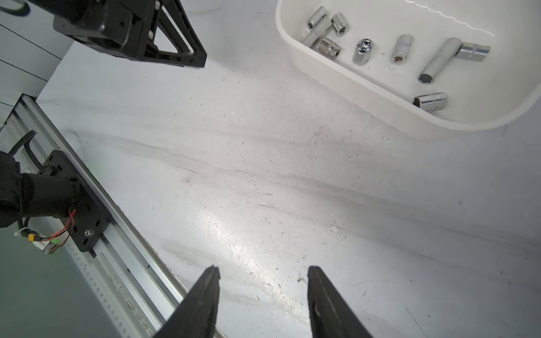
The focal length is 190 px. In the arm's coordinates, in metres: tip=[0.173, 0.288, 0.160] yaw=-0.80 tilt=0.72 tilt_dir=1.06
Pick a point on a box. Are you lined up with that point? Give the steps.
Box: at (336, 73)
Spot straight below the gripper: (293, 240)
Gap right in the picture ≈ 0.054 m
Gap up in the picture ≈ 0.161 m
Picture right, in the arm's axes = (cos(yaw), sin(yaw)) = (cos(-0.80), sin(-0.80)) = (0.697, -0.717)
Picture up, in the arm's axes = (-sin(yaw), cos(yaw)) = (0.717, 0.697)
Move = gap right × picture right + gap up × picture up = 0.054 × (0.697, -0.717) + 0.161 × (0.717, 0.697) = (0.153, 0.073) m
Target = tip + move = (0.173, 0.288) + (0.153, 0.073) = (0.326, 0.361) m
Distance to move = √(0.153² + 0.073²) = 0.170 m
Lined up (within 0.02 m)? 0.170 ≥ 0.02, so no
